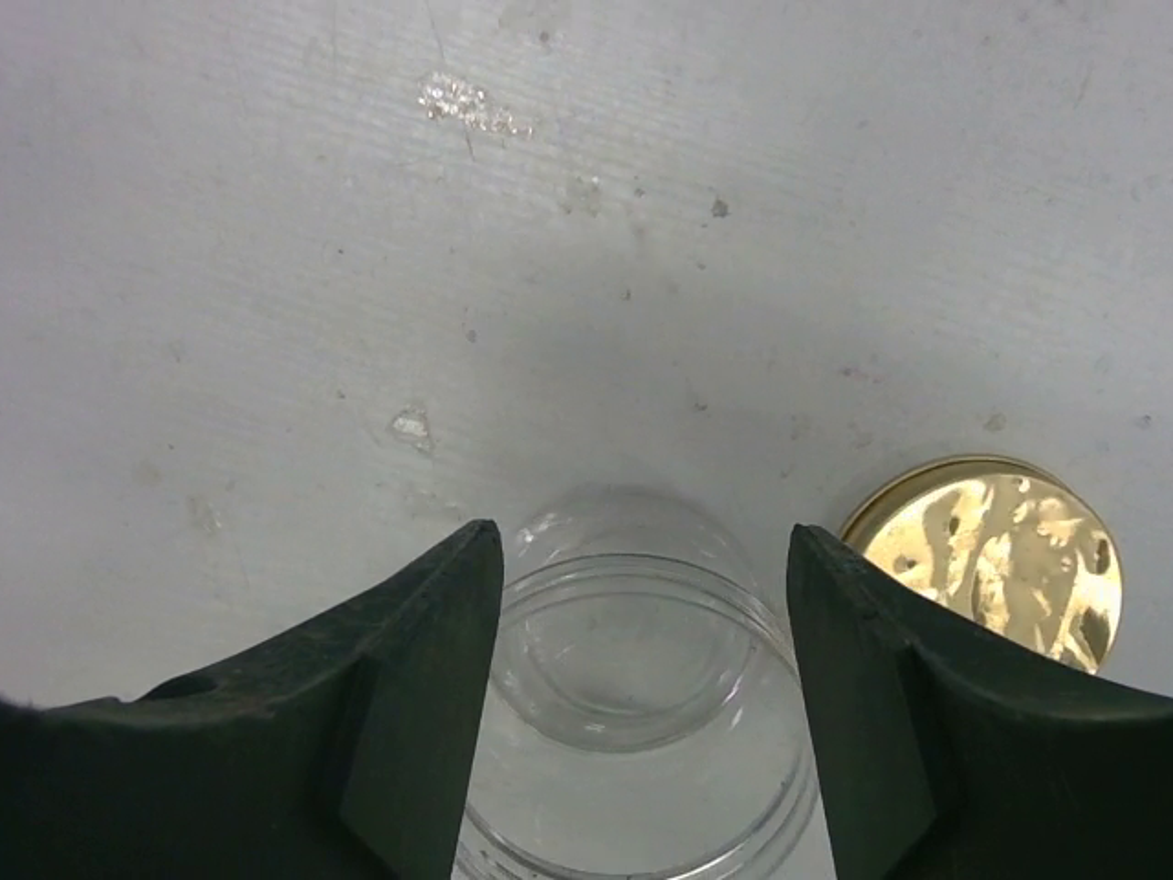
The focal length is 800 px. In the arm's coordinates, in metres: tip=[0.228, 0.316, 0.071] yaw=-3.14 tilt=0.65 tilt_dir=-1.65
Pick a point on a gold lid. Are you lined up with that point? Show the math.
Gold lid: pixel (979, 530)
Spot straight below the gripper: (629, 456)
Offset right in the image: about 0.092 m
Offset up in the image: about -0.019 m
Image right, in the arm's axes = (cos(yaw), sin(yaw)) = (cos(-3.14), sin(-3.14)) = (-1.000, -0.002)
Image up, in the arm's axes = (-sin(yaw), cos(yaw)) = (0.002, -1.000)
Move = offset right * image right + offset up * image up = 0.092 * (-1.000, -0.002) + (-0.019) * (0.002, -1.000) = (-0.092, 0.019) m
Goal = tip + move = (0.228, 0.316) + (-0.092, 0.019) = (0.136, 0.335) m
Length of the move = sqrt((-0.092)^2 + 0.019^2) = 0.094 m
Lined up (within 0.02 m)? 0.094 >= 0.02, so no
